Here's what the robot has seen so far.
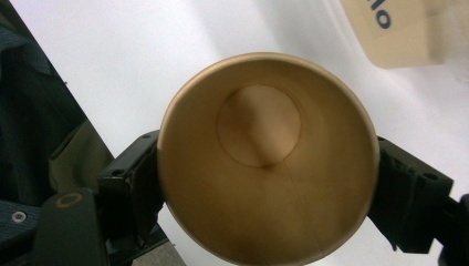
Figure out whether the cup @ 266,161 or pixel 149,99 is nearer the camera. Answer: The cup @ 266,161.
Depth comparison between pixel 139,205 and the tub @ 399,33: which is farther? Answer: The tub @ 399,33.
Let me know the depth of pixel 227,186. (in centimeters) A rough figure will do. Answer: 12 centimeters.
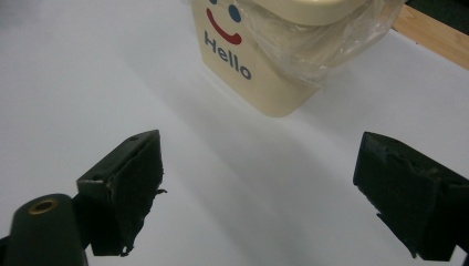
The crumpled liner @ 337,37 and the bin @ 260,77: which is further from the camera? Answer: The bin.
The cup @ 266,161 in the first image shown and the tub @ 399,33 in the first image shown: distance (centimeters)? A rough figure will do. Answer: 13 centimeters.
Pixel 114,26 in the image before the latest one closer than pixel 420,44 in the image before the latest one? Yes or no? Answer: No.
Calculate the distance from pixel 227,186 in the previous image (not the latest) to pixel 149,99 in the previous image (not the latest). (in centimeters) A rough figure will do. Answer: 15 centimeters.
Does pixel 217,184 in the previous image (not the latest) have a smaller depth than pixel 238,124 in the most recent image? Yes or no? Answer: Yes.
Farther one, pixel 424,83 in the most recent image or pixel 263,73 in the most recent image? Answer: Pixel 424,83 in the most recent image.
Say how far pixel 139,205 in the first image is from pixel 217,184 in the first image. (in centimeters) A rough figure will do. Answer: 5 centimeters.
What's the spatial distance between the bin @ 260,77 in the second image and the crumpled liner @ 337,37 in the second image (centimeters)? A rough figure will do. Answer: 7 centimeters.
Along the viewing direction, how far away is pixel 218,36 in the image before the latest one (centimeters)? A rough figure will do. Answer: 23 centimeters.
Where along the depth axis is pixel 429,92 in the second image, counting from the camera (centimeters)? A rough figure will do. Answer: 29 centimeters.
